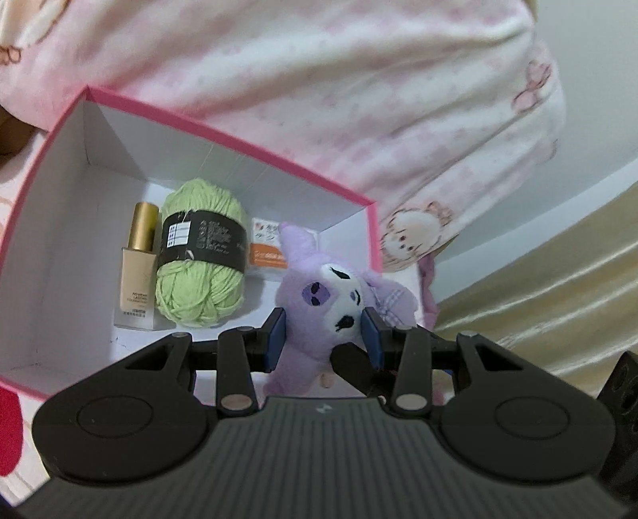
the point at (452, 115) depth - 25.6 cm
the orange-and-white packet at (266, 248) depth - 29.4 cm
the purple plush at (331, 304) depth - 13.7 cm
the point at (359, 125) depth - 25.8 cm
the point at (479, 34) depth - 18.8 cm
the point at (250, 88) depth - 20.6 cm
